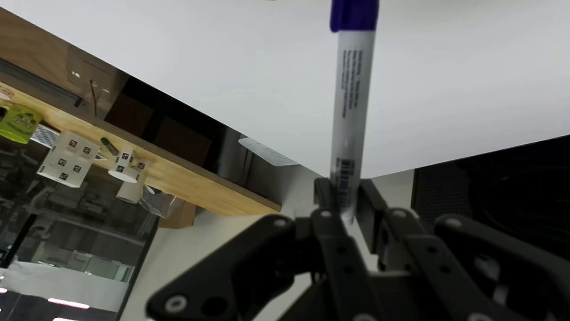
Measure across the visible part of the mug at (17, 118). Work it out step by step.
Real size: about 11.7 cm
Opposite edges: (9, 138), (23, 105)
Size in pixels = sqrt((23 - 9)^2 + (138 - 105)^2) = 36 px
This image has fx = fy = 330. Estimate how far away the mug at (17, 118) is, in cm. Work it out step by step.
Depth = focal length * real size / size in pixels = 330 * 11.7 / 36 = 107.2 cm
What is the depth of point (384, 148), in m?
0.62
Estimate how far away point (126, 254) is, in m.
3.90
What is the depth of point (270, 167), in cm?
167.4
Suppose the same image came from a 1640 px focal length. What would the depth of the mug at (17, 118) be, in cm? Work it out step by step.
Depth = focal length * real size / size in pixels = 1640 * 11.7 / 36 = 533.0 cm
